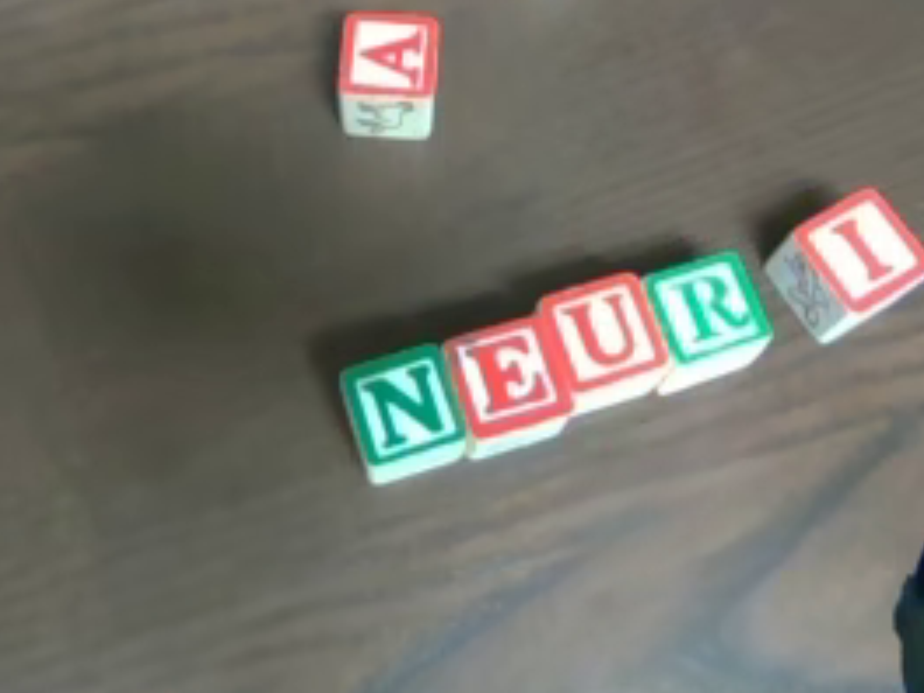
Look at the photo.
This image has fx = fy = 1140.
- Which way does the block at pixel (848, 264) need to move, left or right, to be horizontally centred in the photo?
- Left.
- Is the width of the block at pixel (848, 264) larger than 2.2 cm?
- Yes.
